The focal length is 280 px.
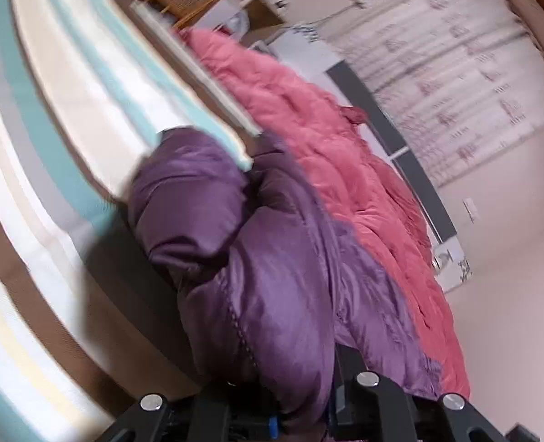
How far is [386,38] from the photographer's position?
186.8cm

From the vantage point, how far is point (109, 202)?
0.144 meters

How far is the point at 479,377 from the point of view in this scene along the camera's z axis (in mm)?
1321

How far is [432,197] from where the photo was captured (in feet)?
7.136

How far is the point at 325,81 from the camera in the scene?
2116mm

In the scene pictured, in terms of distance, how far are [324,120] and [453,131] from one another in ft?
5.819

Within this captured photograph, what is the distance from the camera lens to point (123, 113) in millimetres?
192

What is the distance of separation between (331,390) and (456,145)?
8.450 feet

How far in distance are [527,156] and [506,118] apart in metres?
0.426

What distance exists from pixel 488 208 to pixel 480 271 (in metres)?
0.691

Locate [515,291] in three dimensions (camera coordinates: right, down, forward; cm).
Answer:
(207.7, 53.6, 167.5)

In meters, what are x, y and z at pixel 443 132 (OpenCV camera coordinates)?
(1.428, -0.803, 1.993)

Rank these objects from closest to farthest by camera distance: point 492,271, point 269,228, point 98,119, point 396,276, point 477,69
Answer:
1. point 269,228
2. point 98,119
3. point 396,276
4. point 477,69
5. point 492,271

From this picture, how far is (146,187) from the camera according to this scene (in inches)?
4.98

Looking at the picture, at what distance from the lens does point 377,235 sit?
734mm

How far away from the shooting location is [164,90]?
0.256 m

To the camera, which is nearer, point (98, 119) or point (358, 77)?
point (98, 119)

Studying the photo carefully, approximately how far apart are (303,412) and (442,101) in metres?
2.553

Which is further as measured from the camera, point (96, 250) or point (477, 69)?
point (477, 69)

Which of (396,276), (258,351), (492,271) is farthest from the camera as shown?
(492,271)

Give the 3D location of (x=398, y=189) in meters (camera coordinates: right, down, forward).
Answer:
(0.917, -0.247, 1.908)

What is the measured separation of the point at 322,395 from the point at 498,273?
294.6 centimetres
